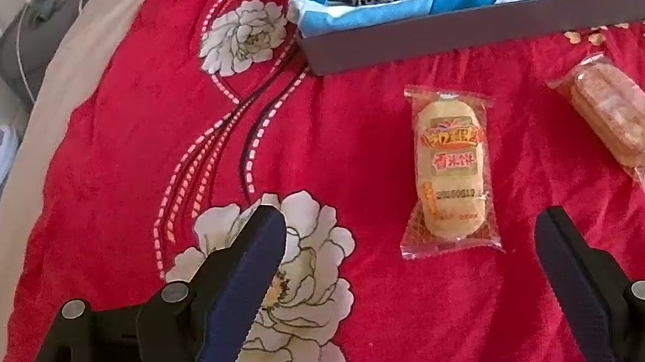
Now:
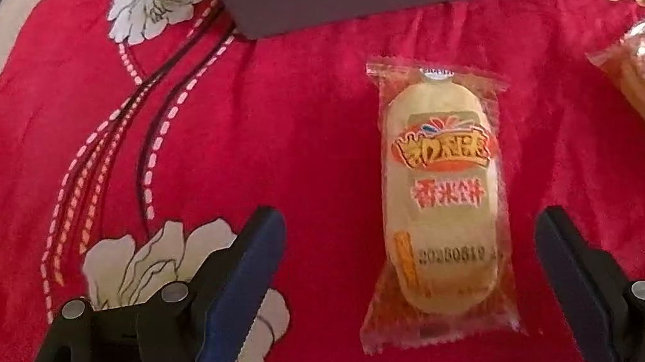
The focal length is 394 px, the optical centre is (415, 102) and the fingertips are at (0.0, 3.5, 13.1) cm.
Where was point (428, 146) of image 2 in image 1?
[442, 135]
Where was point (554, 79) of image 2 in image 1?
[524, 100]
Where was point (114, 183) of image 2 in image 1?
[221, 170]
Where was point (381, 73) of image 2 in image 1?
[414, 95]
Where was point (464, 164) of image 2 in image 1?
[463, 145]
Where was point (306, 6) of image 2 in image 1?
[360, 52]
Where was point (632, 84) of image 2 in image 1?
[576, 98]
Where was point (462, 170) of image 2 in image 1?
[461, 148]
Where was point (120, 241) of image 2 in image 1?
[226, 207]
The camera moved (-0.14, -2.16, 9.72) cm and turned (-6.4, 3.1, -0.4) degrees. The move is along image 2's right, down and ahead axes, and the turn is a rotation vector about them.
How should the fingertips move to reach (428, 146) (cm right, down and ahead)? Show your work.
Match in image 1: (442, 135)
Lens distortion: small
Without the rotation = (442, 135) rotated by (6.4, -3.1, 0.4) degrees = (420, 91)
Disparity in y = 91 − 146 = -55 px
Pixels from centre = 91 − 102 = -11 px
Depth = (focal length × move down − pixels from centre × move ahead) / disparity = (394 × (-2.16) − (-11) × 9.72) / (-55) = (-851.04 − (-106.92)) / (-55) = -744.12 / (-55) = 13.5 cm
Right of the camera = (x − centre x) × depth / focal length = (428 − 415) × 13.5 / 394 = 0.4 cm
Down from the camera = (y − centre y) × depth / focal length = (146 − 102) × 13.5 / 394 = 1.5 cm
From the fingertips = (right, down, depth) − fingertips = (0.4, 1.5, 13.5) − (0.0, 3.5, 13.1) = (0.4, -2.0, 0.4) cm
If I closed now, would that point be between the fingertips? maybe
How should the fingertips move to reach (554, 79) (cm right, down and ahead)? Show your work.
Match in image 1: (524, 100)
Lens distortion: small
Without the rotation = (524, 100) rotated by (6.4, -3.1, 0.4) degrees = (502, 57)
Disparity in x = 502 − 554 = -52 px
Pixels from centre = 502 − 415 = 87 px
Depth = (focal length × move right − pixels from centre × move ahead) / disparity = (394 × (-0.14) − 87 × 9.72) / (-52) = (-55.16 − 845.64) / (-52) = -900.8 / (-52) = 17.3 cm
Right of the camera ≈ 6.4 cm
Down from the camera ≈ -1.1 cm
From the fingertips = (right, down, depth) − fingertips = (6.4, -1.1, 17.3) − (0.0, 3.5, 13.1) = (6.4, -4.6, 4.2) cm
If I closed now, would that point be between the fingertips? no
